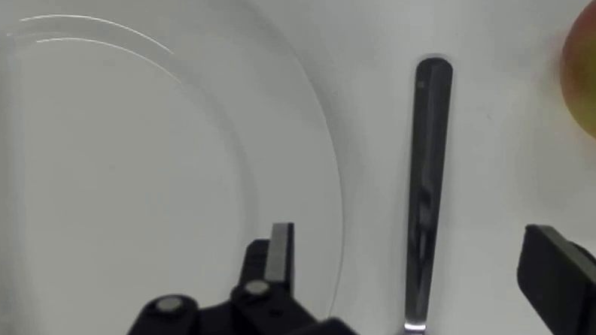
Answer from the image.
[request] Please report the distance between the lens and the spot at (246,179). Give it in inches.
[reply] 9.1 inches
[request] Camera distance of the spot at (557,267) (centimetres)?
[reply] 13.8 centimetres
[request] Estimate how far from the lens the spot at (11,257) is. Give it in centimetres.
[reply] 24.9 centimetres
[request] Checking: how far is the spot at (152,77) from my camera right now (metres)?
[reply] 0.234 metres
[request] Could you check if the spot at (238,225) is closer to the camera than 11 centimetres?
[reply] no
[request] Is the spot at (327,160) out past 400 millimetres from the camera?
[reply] no
